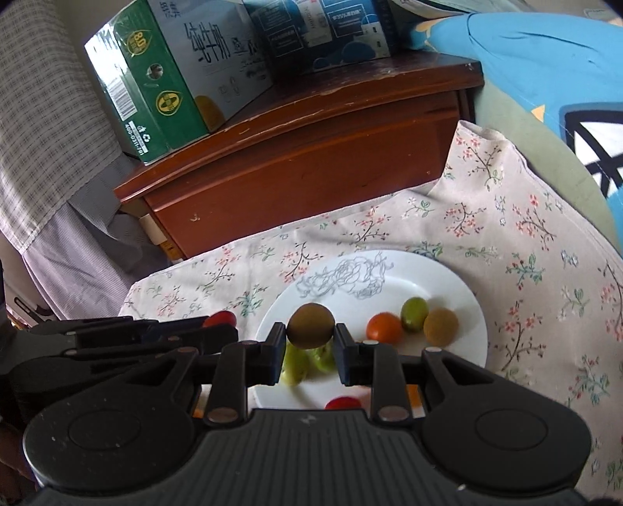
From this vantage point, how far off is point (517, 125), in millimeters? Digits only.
198

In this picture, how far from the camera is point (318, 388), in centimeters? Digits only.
22.2

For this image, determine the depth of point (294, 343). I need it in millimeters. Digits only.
140

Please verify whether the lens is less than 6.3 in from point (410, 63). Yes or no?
no

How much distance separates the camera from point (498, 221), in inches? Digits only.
10.4

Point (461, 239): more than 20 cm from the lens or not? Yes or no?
yes

